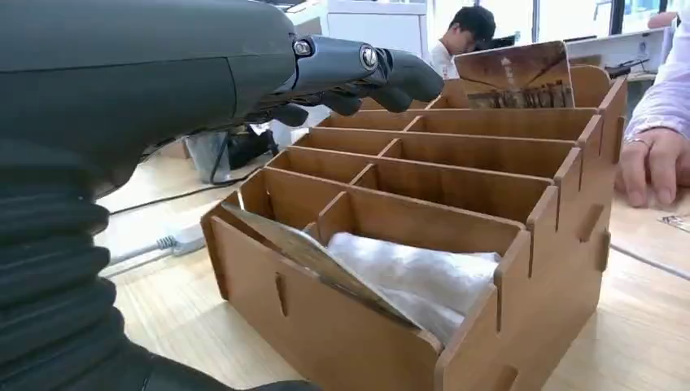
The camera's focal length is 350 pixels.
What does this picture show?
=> A black robotic hand reaches over a brown tiered organizer with several compartments on a light wooden table, with people in the background.
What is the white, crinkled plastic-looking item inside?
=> The brown organizer's front compartment
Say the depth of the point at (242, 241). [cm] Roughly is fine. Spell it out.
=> twenty centimetres
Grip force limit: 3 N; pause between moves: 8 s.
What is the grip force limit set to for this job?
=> The grip force limit is set to 3 N.
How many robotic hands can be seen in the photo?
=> There is one robotic hand in view.
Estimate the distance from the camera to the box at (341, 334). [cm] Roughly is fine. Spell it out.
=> fourteen centimetres
